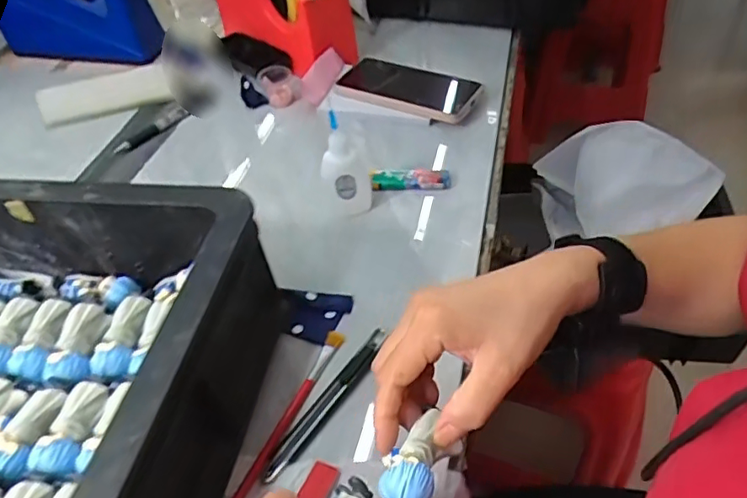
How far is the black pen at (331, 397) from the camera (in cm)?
38.2
